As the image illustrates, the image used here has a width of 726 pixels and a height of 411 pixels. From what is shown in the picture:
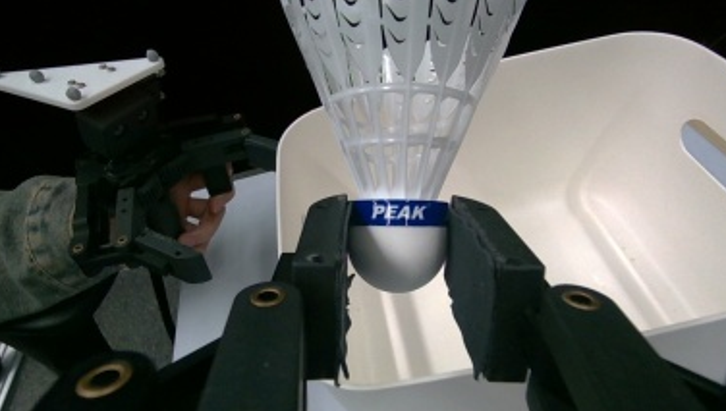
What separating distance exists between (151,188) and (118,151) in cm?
2.9

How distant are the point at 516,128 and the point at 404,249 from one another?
0.816 feet

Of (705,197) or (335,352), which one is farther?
(705,197)

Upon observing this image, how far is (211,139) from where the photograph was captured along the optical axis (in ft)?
0.962

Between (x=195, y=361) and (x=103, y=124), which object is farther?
(x=103, y=124)

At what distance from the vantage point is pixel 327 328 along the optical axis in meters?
0.075

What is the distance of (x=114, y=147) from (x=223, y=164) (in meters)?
0.074

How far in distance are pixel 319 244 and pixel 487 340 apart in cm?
3.6

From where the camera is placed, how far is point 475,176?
1.113 feet

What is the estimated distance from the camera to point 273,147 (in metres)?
0.286

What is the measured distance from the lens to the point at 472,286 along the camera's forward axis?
8.3 centimetres

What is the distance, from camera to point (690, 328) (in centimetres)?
15.2

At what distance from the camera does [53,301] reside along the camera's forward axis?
313 millimetres

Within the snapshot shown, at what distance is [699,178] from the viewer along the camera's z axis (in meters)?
0.268

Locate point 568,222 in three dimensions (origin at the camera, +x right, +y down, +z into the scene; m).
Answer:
(0.172, 0.014, 0.354)

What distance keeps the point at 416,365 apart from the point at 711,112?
0.806 ft

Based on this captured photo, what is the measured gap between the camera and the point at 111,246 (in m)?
0.232

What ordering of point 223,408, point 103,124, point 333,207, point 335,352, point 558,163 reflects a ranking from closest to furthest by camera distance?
1. point 223,408
2. point 335,352
3. point 333,207
4. point 103,124
5. point 558,163

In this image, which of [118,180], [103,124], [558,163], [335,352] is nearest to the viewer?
[335,352]

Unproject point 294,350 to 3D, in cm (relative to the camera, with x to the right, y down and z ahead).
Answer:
(-0.9, 2.0, 5.8)

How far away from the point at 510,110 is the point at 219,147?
0.209m

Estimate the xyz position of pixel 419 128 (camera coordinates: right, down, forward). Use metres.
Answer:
(0.013, -0.017, 0.093)

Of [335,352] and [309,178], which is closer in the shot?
[335,352]
